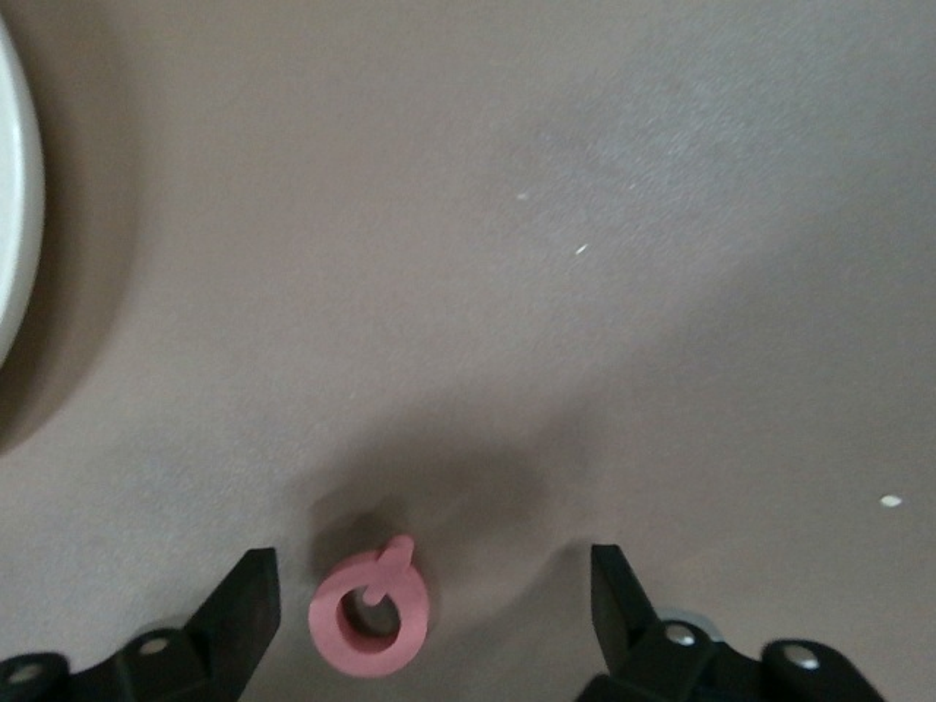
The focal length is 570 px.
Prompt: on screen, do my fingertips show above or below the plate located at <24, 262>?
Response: below

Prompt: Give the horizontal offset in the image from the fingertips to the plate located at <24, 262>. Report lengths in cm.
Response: left: 10.4 cm

